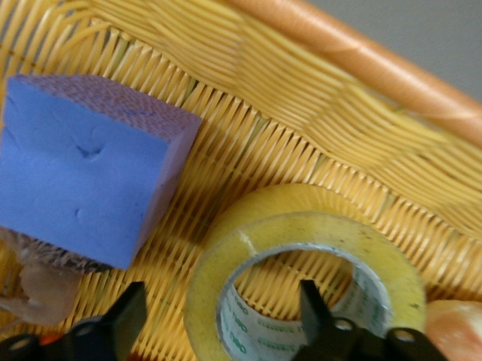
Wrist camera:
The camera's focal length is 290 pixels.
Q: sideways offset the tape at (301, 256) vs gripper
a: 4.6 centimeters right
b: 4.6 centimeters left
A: a
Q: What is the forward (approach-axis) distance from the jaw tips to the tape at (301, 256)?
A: 1.2 centimeters
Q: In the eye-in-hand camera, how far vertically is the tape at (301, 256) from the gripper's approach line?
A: 1.3 centimeters up
